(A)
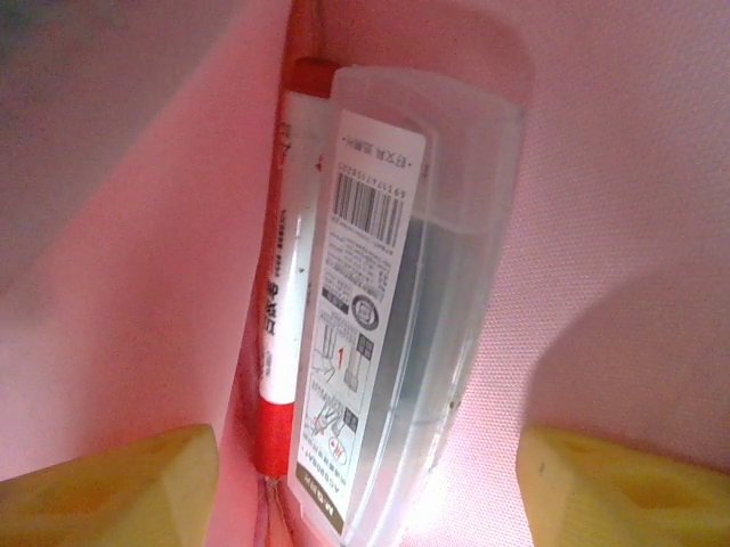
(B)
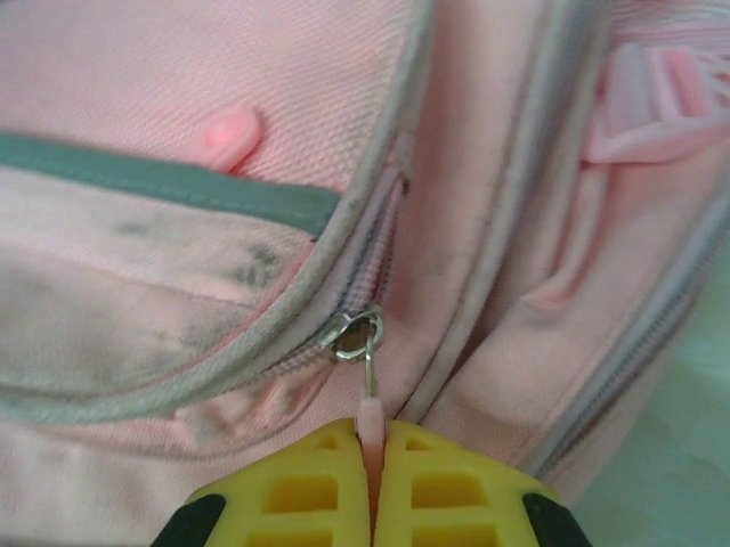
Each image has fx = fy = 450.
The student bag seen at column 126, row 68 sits 12.8 cm from the camera.
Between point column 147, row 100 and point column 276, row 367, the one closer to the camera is point column 276, row 367.
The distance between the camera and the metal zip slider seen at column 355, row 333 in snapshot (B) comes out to 9.6 cm.
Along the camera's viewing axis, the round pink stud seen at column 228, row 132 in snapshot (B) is 11.3 cm out.
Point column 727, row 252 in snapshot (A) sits 7.7 cm from the camera.
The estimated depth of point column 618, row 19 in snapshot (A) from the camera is 6.8 cm.
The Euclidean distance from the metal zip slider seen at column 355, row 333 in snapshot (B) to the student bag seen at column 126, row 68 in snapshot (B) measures 10.3 cm.
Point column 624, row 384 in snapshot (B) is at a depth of 11.0 cm.
